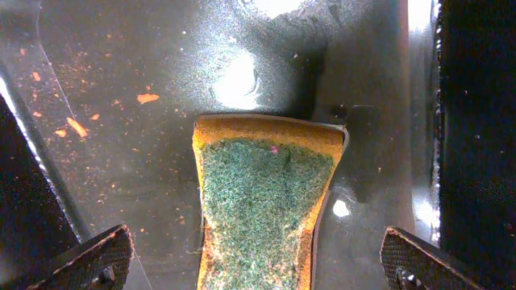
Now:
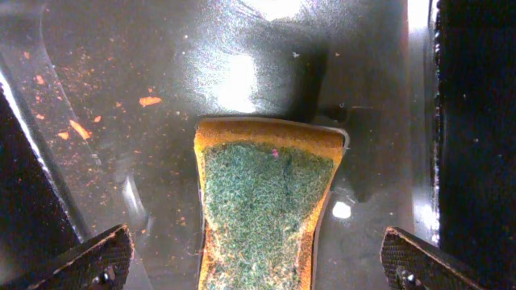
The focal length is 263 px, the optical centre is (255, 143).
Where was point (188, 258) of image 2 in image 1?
[187, 256]
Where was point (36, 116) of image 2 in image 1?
[33, 113]
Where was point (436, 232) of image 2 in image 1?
[437, 230]
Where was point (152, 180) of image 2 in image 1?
[150, 179]
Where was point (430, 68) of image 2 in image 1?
[431, 66]
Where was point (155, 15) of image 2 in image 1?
[153, 11]
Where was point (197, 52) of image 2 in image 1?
[195, 49]
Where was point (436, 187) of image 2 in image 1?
[437, 185]
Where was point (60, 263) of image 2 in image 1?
on the gripper
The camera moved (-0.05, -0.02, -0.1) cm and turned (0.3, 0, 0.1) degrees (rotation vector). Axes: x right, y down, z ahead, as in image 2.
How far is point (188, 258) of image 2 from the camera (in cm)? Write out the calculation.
In image 1: (187, 256)
Lens distortion: small
Without the rotation = (187, 256) rotated by (-0.3, 0, -0.1) degrees = (187, 258)
Shift in x = 187 - 188 = -1 px, too small to triangulate
Estimated depth ≈ 13.7 cm
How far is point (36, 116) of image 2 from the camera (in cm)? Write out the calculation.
In image 1: (33, 113)
Lens distortion: small
Without the rotation = (33, 113) rotated by (-0.3, 0, -0.1) degrees = (33, 115)
Shift in x = 33 - 36 = -3 px, too small to triangulate
Estimated depth ≈ 11.6 cm
